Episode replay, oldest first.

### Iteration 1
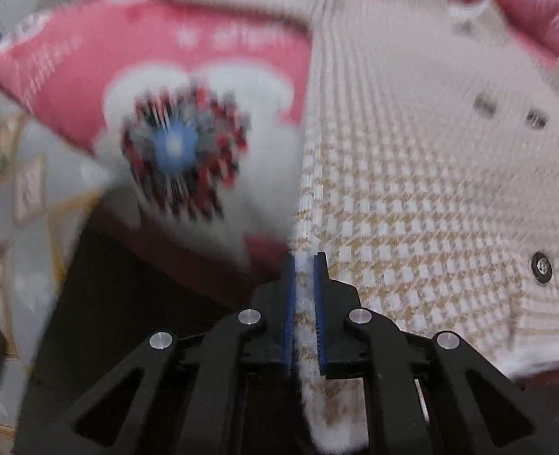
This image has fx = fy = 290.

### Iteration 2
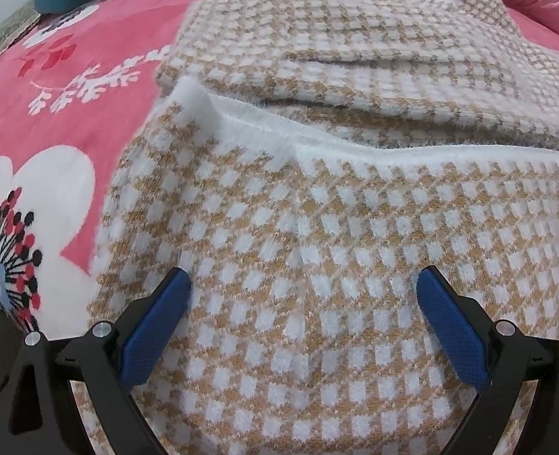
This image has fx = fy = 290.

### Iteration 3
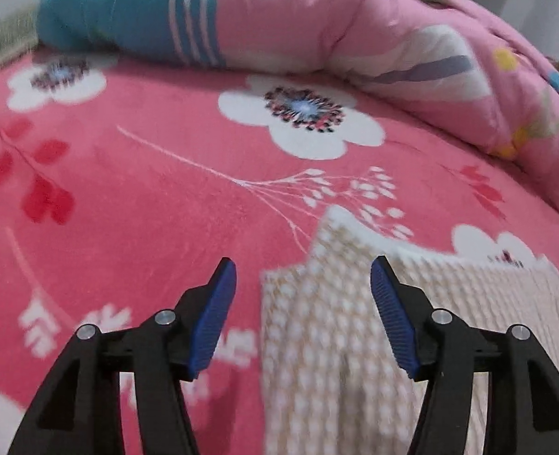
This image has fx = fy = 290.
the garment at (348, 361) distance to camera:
0.16 metres
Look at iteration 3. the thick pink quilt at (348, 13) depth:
0.34 metres
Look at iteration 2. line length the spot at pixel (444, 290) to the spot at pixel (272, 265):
0.06 metres
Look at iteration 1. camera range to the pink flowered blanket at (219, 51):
0.27 metres
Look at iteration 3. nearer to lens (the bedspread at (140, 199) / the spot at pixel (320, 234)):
the spot at pixel (320, 234)
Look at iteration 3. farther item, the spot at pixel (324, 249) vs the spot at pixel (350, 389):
the spot at pixel (324, 249)
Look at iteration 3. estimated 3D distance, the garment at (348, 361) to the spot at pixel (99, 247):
0.21 metres
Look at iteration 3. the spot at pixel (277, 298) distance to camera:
0.19 metres
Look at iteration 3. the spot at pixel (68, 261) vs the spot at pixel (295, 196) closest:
the spot at pixel (68, 261)
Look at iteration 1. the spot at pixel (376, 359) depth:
0.06 metres
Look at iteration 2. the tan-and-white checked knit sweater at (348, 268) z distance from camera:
0.11 metres
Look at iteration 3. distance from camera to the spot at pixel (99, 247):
0.20 metres
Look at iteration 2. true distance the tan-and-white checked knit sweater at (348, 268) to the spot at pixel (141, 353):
0.08 metres
